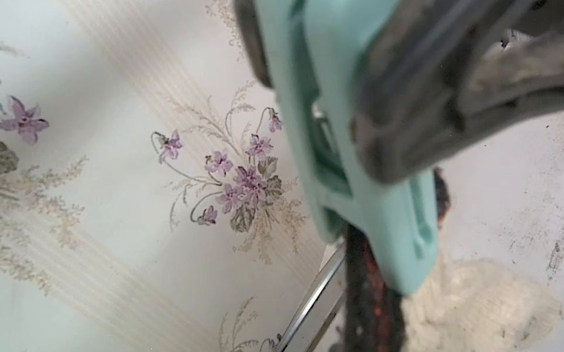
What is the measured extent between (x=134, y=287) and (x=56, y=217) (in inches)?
2.94

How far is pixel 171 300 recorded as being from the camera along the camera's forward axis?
35.1 centimetres

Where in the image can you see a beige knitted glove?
(475, 316)

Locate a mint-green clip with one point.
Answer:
(341,33)

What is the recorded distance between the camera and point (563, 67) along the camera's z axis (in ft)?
0.186

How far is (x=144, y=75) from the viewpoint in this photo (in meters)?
0.301

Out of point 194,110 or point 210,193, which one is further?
point 210,193

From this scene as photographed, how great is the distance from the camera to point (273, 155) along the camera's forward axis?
382mm

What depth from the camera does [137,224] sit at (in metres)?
0.324

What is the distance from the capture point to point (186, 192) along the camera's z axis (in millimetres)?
341

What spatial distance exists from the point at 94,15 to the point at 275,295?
0.888ft

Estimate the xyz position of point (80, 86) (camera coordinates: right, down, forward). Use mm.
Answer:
(-125, -55, 281)

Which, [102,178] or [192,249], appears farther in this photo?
[192,249]

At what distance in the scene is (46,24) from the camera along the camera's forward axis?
0.263 metres

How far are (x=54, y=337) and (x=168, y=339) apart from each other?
0.079m

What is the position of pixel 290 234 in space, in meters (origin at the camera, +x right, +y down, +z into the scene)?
(0.012, 0.053, 0.411)

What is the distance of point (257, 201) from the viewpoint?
1.255 feet

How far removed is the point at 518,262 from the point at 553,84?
31.2 cm
